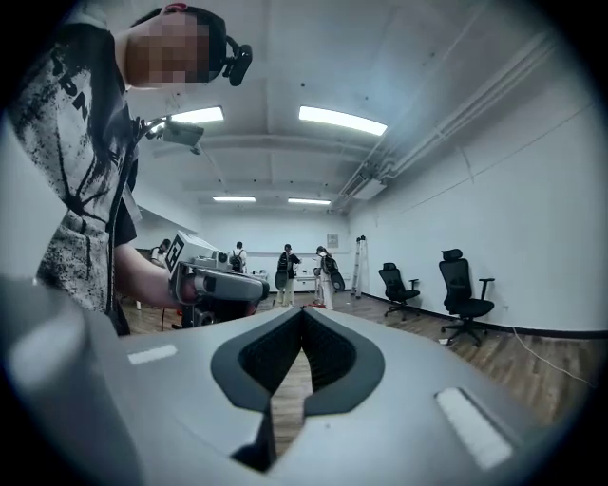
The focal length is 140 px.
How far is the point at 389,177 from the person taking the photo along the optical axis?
262.9 centimetres

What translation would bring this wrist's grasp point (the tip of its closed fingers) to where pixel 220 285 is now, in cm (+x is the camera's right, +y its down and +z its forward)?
(-9.6, 0.5, 5.1)

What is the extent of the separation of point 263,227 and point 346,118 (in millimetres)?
4092

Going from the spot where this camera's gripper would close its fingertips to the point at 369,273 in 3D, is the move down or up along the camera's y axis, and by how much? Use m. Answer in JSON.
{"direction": "down", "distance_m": 1.012}

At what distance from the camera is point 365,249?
4226 millimetres

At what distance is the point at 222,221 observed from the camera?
182.95 inches

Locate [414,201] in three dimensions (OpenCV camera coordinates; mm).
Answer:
(2219, -734, 2430)

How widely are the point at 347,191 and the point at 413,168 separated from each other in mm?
1761

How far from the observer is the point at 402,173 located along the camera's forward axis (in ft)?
8.765

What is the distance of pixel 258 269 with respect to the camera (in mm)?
4569

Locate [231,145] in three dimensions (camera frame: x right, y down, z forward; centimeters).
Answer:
(-147.9, -187.2, 242.3)

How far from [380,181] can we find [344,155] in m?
0.993

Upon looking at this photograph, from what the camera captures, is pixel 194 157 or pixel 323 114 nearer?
pixel 323 114

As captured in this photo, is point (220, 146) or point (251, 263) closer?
point (220, 146)

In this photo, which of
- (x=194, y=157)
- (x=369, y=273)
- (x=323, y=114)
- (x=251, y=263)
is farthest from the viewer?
(x=251, y=263)

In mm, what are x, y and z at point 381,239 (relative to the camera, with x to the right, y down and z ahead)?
(2025, 42, 3513)

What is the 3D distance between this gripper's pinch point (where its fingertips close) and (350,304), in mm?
3843

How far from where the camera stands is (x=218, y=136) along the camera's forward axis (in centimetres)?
221.3

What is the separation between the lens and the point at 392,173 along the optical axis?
8.072 ft

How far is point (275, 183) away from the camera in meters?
3.977

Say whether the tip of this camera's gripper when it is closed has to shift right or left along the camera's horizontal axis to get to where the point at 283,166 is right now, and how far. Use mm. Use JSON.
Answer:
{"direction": "left", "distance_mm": 507}

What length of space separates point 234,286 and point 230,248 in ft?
16.474

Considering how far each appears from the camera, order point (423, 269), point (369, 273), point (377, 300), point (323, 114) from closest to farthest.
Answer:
point (323, 114) < point (423, 269) < point (377, 300) < point (369, 273)

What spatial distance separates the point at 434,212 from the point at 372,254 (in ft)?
6.927

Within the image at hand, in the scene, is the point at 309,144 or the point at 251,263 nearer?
the point at 309,144

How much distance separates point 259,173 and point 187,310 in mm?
3918

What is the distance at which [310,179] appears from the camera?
3.854 meters
